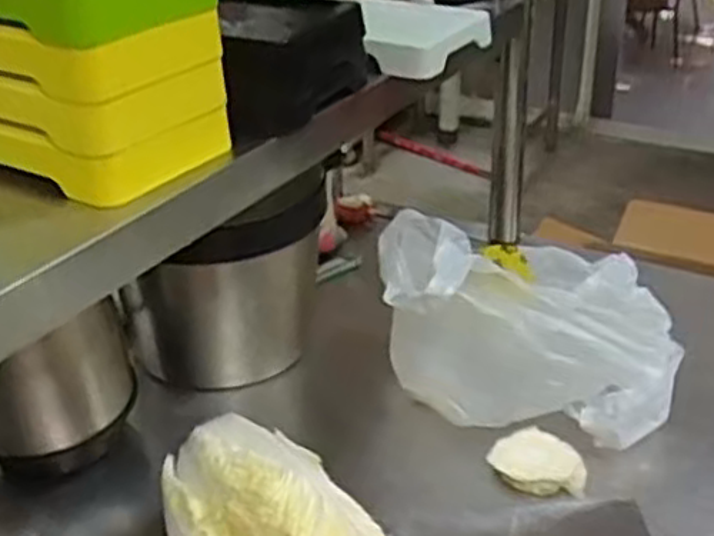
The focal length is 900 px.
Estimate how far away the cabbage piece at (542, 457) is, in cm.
73.2
